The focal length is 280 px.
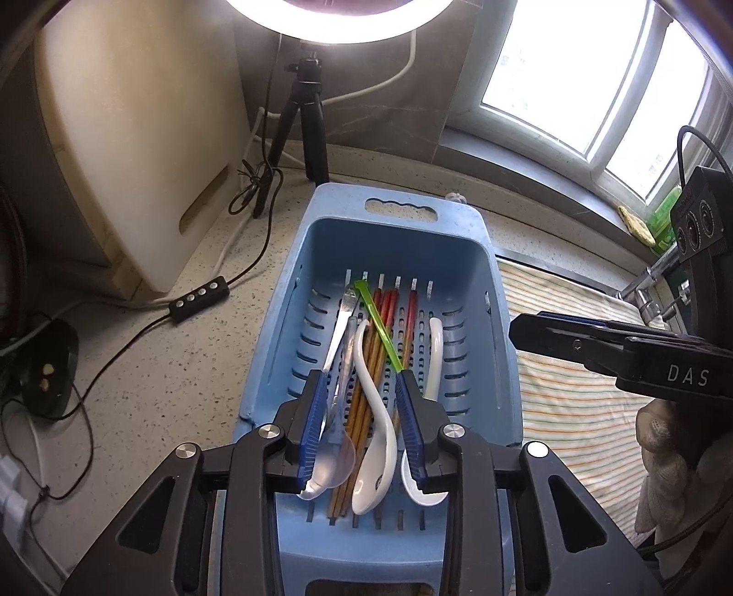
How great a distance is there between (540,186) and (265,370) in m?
0.49

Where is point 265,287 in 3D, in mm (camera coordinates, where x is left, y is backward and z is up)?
(99, -279, 18)

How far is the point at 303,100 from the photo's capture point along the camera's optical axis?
223 mm

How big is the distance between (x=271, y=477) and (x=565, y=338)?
0.13 m

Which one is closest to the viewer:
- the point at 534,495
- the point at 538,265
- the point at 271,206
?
the point at 534,495

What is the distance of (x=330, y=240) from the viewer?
0.26 m

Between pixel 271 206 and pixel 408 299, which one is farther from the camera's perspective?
pixel 271 206

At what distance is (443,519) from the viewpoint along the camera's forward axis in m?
0.17

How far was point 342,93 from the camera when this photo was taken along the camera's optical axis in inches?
12.00

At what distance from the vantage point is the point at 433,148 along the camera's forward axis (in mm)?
369

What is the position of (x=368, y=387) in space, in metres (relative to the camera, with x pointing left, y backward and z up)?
(-0.005, -0.215, -0.065)

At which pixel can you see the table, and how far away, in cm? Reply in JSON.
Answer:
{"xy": [183, 330], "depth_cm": 23.7}

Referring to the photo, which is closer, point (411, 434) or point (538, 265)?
point (411, 434)

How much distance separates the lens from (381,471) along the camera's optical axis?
17.3 cm

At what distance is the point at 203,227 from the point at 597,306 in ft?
1.80

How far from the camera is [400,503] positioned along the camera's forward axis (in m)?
0.18

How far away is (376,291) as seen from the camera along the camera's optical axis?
0.28m

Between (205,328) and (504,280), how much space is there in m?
0.32
